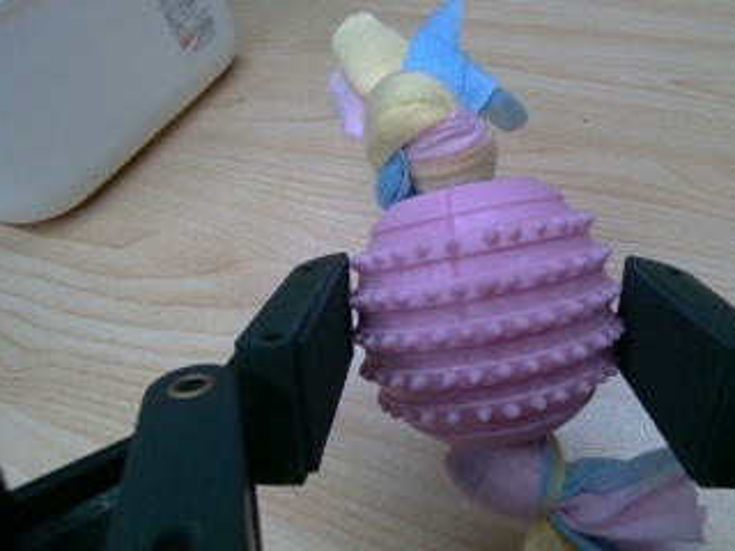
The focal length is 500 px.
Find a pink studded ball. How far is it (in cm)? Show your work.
Pixel: (488, 292)
Endpoints: (469, 183), (506, 445)
Span in the image = sqrt((506 - 469)^2 + (445 - 183)^2) = 265 px
Real span ≈ 4.6 cm
Depth = focal length * real span / span in the image = 500 * 4.6 / 265 = 8.7 cm
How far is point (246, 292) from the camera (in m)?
0.199
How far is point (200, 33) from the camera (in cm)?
25.5
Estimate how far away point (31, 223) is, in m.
0.238
